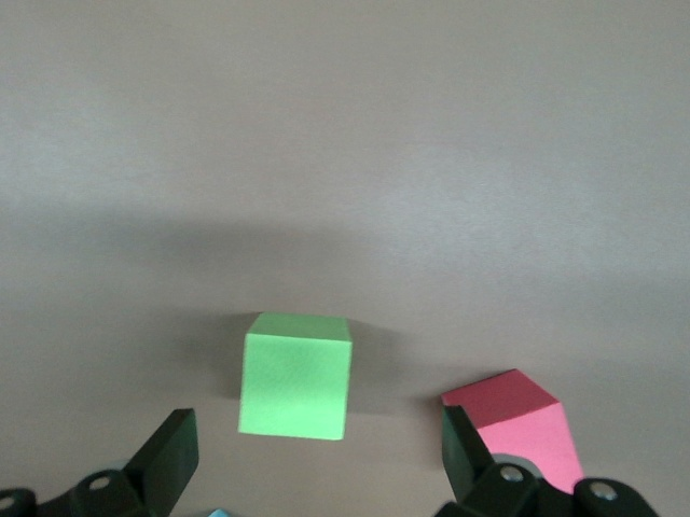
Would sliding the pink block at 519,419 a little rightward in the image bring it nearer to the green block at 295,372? No
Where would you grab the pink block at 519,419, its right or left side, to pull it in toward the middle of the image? Left
